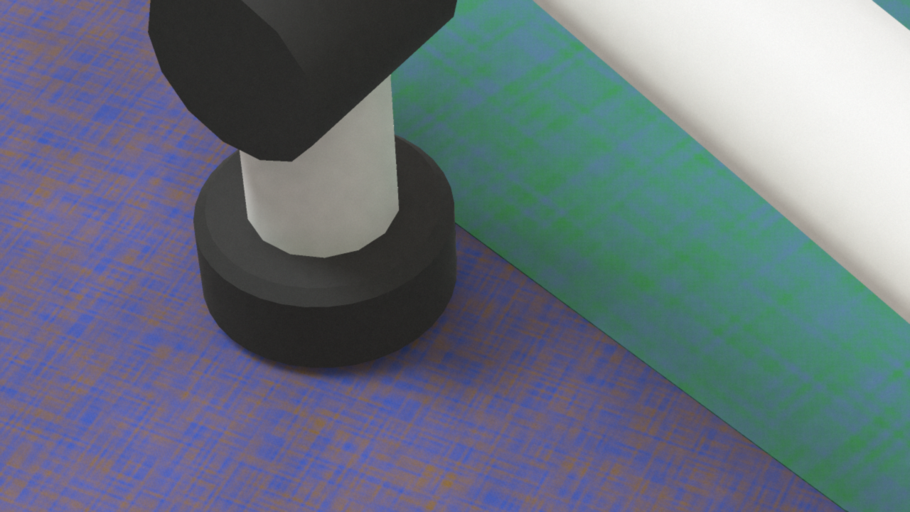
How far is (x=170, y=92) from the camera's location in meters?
0.90

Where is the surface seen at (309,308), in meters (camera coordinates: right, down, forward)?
(-0.043, 0.015, 0.789)

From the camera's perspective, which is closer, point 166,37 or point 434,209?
point 166,37

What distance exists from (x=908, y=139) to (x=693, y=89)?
0.05 metres

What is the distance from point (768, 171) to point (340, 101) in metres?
0.21

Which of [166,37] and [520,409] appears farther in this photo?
[520,409]

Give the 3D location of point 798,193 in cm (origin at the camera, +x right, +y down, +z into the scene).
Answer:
(7.0, -1.3, 54.5)

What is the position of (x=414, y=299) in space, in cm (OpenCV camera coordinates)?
(-1.2, 1.3, 80.2)

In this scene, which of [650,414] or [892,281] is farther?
[650,414]

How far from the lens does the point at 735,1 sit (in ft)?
1.80

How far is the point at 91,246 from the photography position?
33.57 inches

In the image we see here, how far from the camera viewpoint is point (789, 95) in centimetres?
54.1

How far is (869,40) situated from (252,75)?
237 mm

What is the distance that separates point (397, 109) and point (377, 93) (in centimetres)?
12.8

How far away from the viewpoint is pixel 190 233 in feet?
2.81

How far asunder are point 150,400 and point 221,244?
52 mm

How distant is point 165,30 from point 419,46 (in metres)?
0.07

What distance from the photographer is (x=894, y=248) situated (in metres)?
0.53

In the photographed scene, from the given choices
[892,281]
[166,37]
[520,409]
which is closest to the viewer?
[892,281]

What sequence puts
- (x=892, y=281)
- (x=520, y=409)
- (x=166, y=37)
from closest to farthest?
(x=892, y=281) < (x=166, y=37) < (x=520, y=409)

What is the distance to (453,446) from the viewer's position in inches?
31.10

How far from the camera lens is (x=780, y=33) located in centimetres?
54.5

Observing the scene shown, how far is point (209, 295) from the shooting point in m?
0.82
